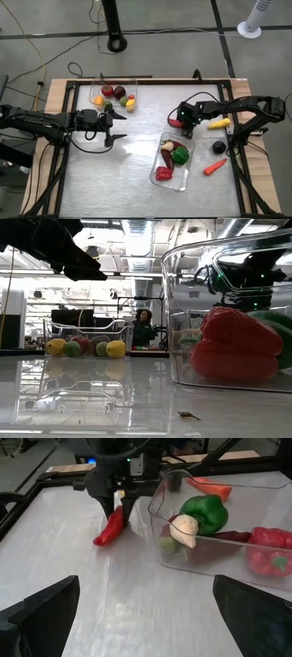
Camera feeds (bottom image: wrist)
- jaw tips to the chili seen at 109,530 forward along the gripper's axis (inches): 11.3
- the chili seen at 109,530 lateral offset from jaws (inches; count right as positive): -1.9
